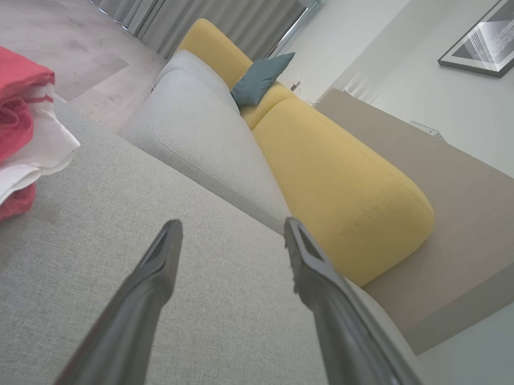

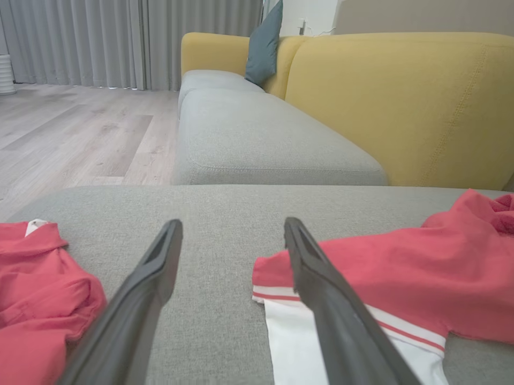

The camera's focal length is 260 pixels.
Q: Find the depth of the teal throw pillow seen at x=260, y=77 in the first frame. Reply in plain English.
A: 75.3 in.
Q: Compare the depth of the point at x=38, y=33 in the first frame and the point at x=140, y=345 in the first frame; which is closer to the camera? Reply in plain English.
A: It looks like the point at x=140, y=345 in the first frame is nearer.
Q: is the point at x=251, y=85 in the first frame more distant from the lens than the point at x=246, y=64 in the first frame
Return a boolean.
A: False
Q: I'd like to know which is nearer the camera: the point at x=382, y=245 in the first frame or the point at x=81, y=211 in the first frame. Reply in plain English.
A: It's the point at x=81, y=211 in the first frame.
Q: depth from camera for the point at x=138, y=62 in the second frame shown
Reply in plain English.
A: 125.8 in or so.
